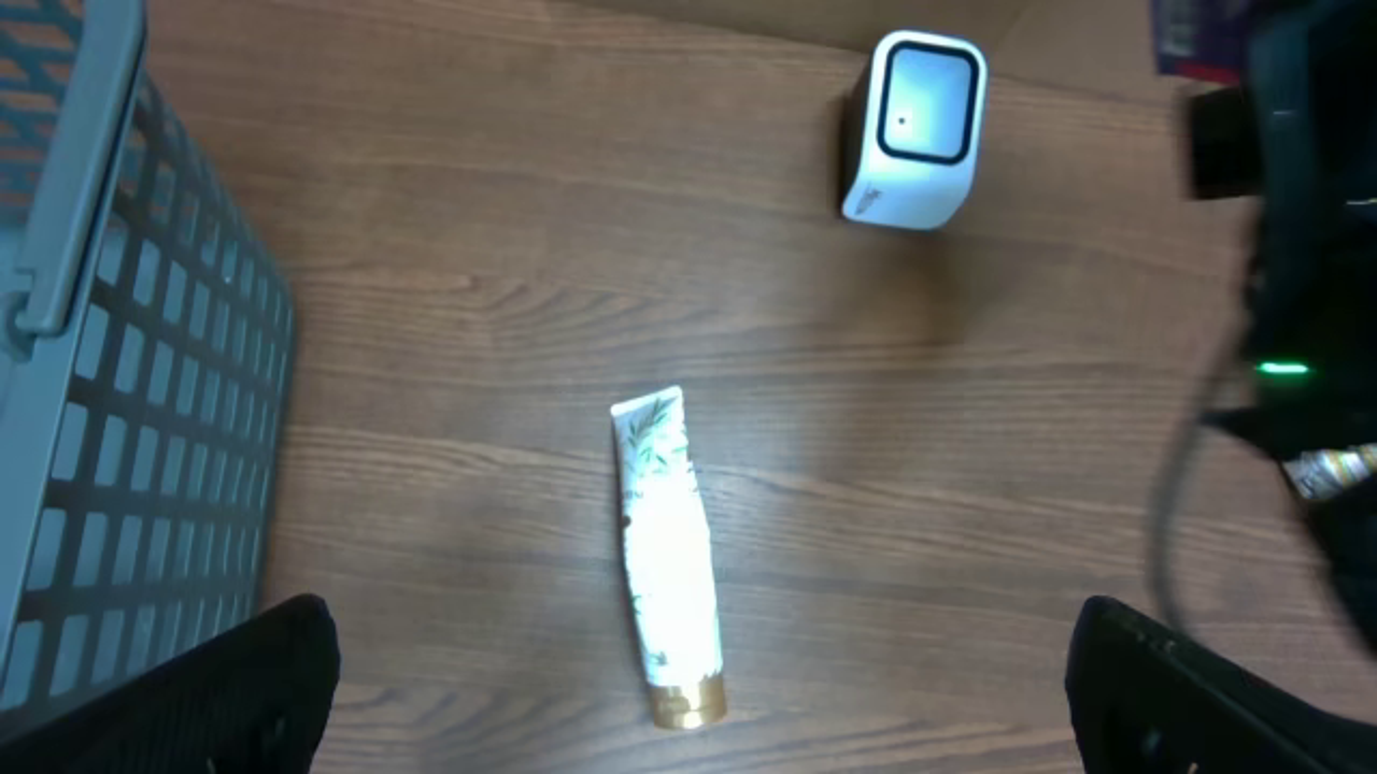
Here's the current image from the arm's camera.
Physically, the tube is about 21.1 centimetres in length.
Side to side, the width of the tube is about 5.3 centimetres.
